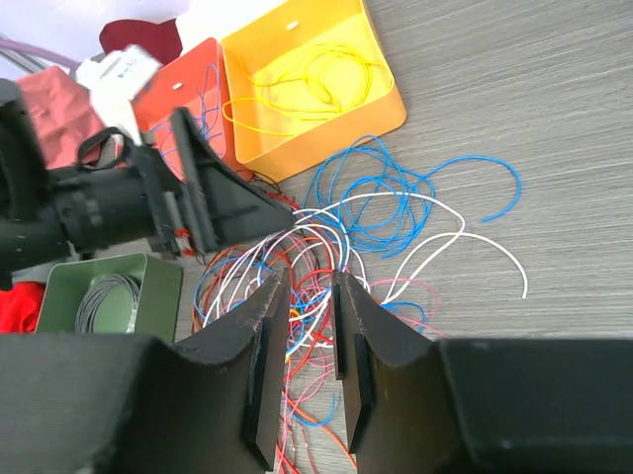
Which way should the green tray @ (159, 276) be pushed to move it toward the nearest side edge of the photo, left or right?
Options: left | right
left
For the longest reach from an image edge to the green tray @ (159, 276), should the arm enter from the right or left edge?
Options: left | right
right
